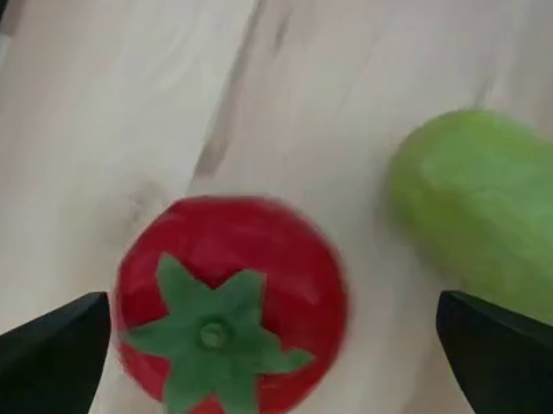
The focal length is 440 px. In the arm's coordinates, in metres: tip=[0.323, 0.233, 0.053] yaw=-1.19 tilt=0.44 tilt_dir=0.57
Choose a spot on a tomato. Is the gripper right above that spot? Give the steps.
Tomato: at (230, 315)
Where the gripper would land: (274, 314)
Error right in the image ≈ -0.011 m
Error up in the image ≈ 0.000 m
Image right, in the arm's axes = (cos(yaw), sin(yaw)) = (cos(-1.19), sin(-1.19)) = (0.372, -0.928)
Image up, in the arm's axes = (-sin(yaw), cos(yaw)) = (0.928, 0.372)
Move = error right × image right + error up × image up = -0.011 × (0.372, -0.928) + 0.000 × (0.928, 0.372) = (-0.004, 0.010) m
New position = tip + move = (0.323, 0.233) + (-0.004, 0.010) = (0.319, 0.243) m
Distance to move = √((-0.004)² + 0.010²) = 0.011 m
Lined up (within 0.02 m)? 0.011 < 0.02, so yes
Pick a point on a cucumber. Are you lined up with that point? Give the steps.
Cucumber: at (530, 227)
Where the gripper would land: (274, 314)
Error right in the image ≈ 0.070 m
Error up in the image ≈ 0.022 m
Image right, in the arm's axes = (cos(yaw), sin(yaw)) = (cos(-1.19), sin(-1.19)) = (0.372, -0.928)
Image up, in the arm's axes = (-sin(yaw), cos(yaw)) = (0.928, 0.372)
Move = error right × image right + error up × image up = 0.070 × (0.372, -0.928) + 0.022 × (0.928, 0.372) = (0.046, -0.057) m
New position = tip + move = (0.323, 0.233) + (0.046, -0.057) = (0.369, 0.176) m
Distance to move = √(0.046² + (-0.057)²) = 0.073 m
Lined up (within 0.02 m)? 0.073 ≥ 0.02, so no
